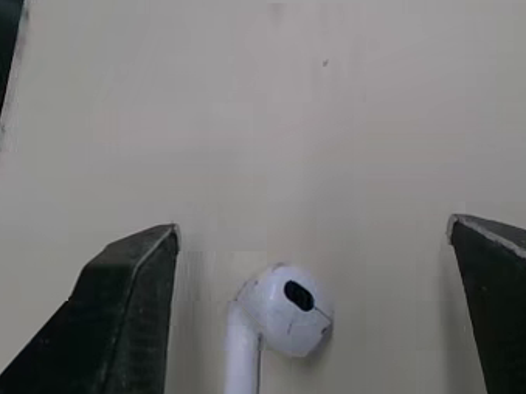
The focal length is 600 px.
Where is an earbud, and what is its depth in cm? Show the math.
Pixel: (278, 309)
Edges: (225, 379), (313, 279)
Size in the image = √((313 - 225)² + (379 - 279)²) = 133 px
Physical size ≈ 2.4 cm
Depth = focal length · physical size / size in the image = 600 · 2.4 / 133 = 10.8 cm
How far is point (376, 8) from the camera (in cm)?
12.3
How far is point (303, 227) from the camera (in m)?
0.115
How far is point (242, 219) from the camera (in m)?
0.115
